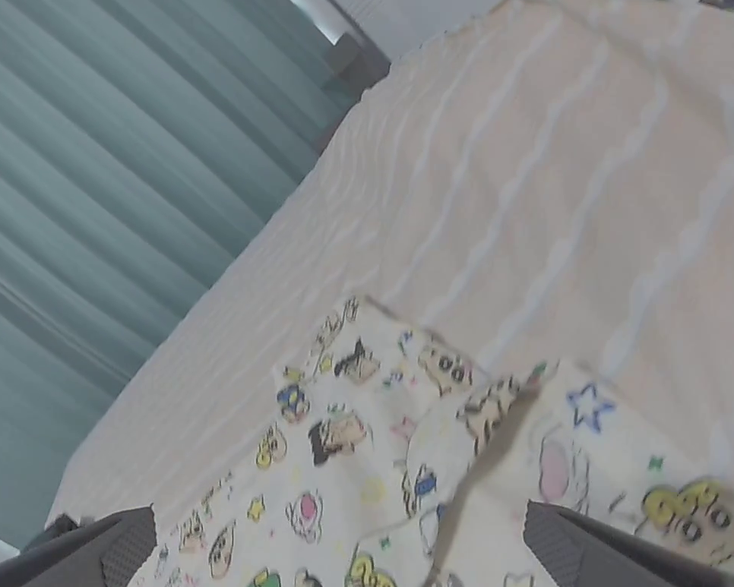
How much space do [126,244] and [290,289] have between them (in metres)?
1.164

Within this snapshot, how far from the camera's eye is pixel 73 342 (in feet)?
4.723

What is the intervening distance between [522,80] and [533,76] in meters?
0.012

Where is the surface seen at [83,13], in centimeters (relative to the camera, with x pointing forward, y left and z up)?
(109.4, 104.9, 110.0)

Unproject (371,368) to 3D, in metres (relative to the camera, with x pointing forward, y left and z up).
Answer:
(0.323, -0.004, -0.062)

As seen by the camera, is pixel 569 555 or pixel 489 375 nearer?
pixel 569 555

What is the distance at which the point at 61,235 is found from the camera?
1315 millimetres

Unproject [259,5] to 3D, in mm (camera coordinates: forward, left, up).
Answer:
(1330, 400, 1147)

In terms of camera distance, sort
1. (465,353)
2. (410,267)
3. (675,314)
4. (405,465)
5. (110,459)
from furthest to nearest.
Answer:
1. (110,459)
2. (410,267)
3. (465,353)
4. (405,465)
5. (675,314)

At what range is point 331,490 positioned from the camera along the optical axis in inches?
10.25

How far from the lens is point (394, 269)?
1.408ft

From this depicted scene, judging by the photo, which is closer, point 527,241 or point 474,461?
point 474,461

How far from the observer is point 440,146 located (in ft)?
1.366

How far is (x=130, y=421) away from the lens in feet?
3.009

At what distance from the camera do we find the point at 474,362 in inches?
10.70

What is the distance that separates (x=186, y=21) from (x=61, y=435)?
6.394ft

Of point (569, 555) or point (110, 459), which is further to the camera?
point (110, 459)

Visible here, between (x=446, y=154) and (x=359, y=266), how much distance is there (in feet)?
0.574

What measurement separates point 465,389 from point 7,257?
1.854m

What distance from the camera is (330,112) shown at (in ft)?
5.104

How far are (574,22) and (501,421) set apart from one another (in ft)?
1.299

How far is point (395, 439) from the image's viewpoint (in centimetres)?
25.6

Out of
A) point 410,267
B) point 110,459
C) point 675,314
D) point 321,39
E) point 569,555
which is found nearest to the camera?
point 569,555
